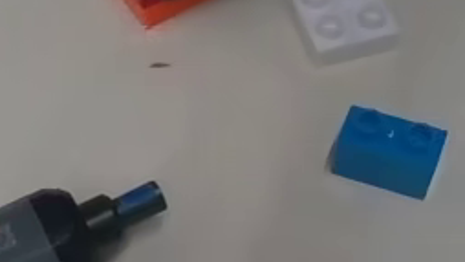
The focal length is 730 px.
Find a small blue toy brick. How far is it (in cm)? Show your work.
Pixel: (387, 151)
Edge pixels: (337, 137), (435, 165)
Apparent size = sqrt((435 - 337)^2 + (165 - 137)^2) = 102 px
Real size ≈ 3.1 cm
Depth = focal length * real size / apparent size = 730 * 3.1 / 102 = 22.2 cm
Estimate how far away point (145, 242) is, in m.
0.238
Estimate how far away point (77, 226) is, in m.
0.210
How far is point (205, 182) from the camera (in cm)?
24.8
